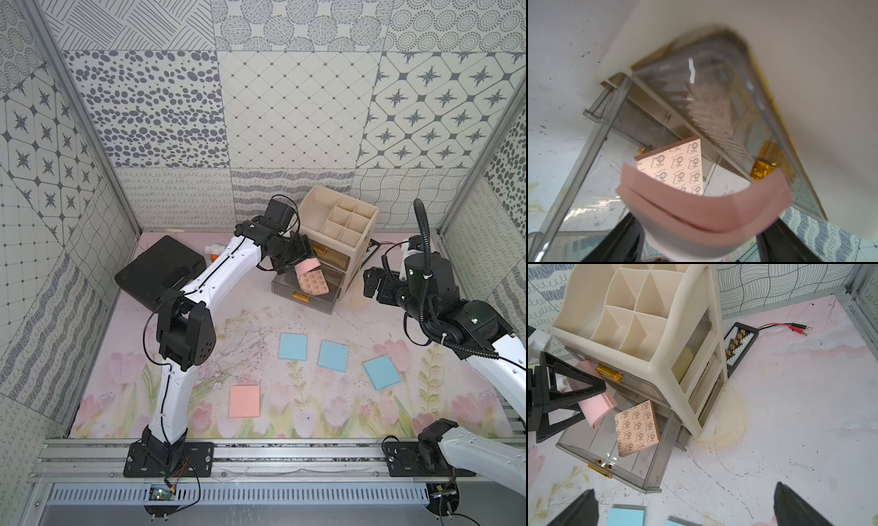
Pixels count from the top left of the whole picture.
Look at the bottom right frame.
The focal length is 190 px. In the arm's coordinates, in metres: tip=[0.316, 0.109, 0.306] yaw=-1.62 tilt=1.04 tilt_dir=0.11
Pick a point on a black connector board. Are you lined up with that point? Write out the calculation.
Black connector board: pixel (739, 345)
Spot straight below the gripper: (725, 513)
Gap right in the picture ≈ 0.073 m
Gap up in the picture ≈ 0.333 m
Picture right, in the arm's axes = (cos(yaw), sin(yaw)) = (cos(-1.62), sin(-1.62)) = (-0.049, -0.999)
Picture up, in the arm's axes = (-sin(yaw), cos(yaw)) = (0.999, -0.049)
Move = gap right * picture right + gap up * picture up = 0.073 * (-0.049, -0.999) + 0.333 * (0.999, -0.049) = (0.329, -0.089) m
New position = tip + move = (0.316, 0.109) + (0.329, -0.089) = (0.645, 0.020) m
Length of the move = sqrt(0.329^2 + (-0.089)^2) = 0.341 m
Lined up (within 0.02 m)? 0.341 >= 0.02, so no
